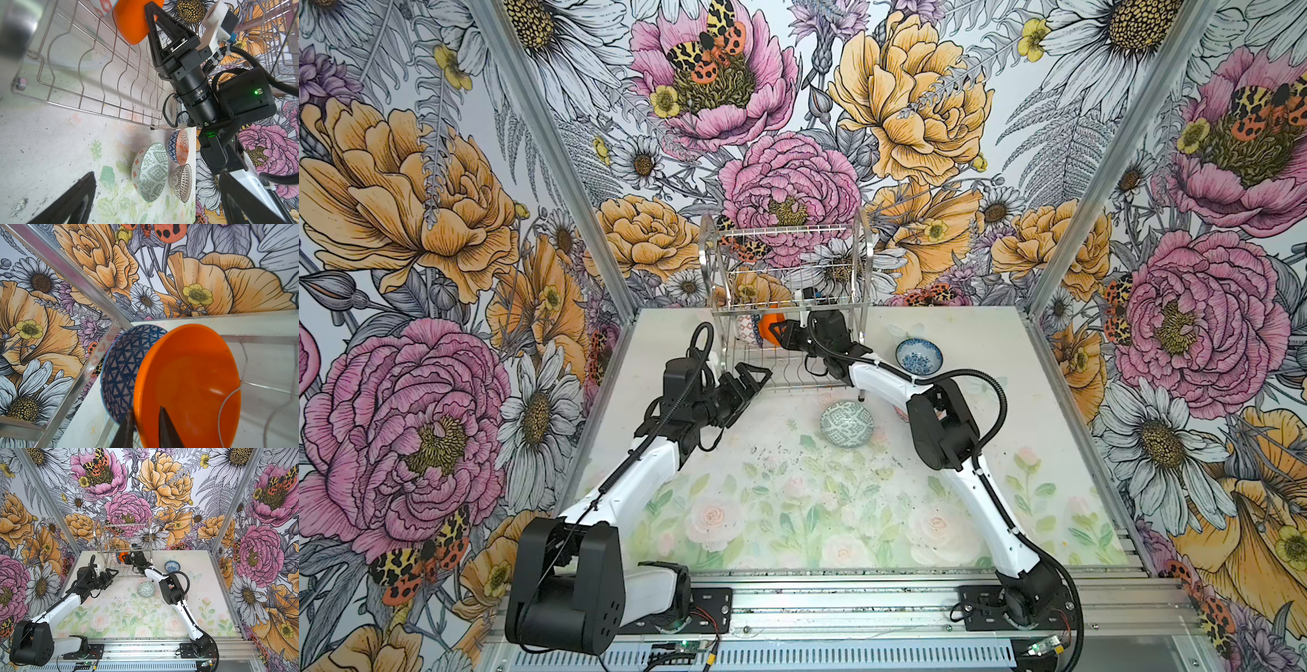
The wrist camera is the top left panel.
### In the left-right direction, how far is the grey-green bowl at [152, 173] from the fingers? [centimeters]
left: 1.4

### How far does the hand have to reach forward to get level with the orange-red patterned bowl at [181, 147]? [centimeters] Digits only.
31.5

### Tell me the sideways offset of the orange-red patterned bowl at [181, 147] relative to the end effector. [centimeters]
right: 9.6

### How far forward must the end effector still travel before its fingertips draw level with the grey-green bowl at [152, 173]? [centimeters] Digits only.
17.2

